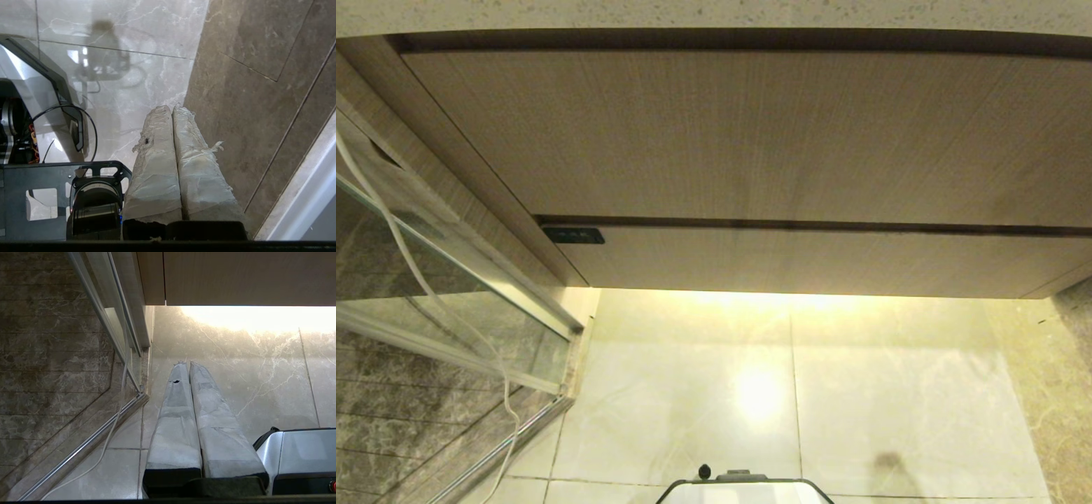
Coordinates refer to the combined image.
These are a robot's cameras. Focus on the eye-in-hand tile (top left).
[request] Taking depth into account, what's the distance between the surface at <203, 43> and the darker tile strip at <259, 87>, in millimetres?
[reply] 347 mm
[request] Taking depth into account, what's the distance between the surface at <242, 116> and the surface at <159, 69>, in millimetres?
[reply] 395 mm
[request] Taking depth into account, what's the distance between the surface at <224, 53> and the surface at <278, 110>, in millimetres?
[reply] 294 mm
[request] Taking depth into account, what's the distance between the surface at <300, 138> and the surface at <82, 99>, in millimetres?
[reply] 736 mm
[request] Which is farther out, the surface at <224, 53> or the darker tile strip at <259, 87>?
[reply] The surface at <224, 53>
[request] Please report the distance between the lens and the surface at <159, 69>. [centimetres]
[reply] 87.6 cm
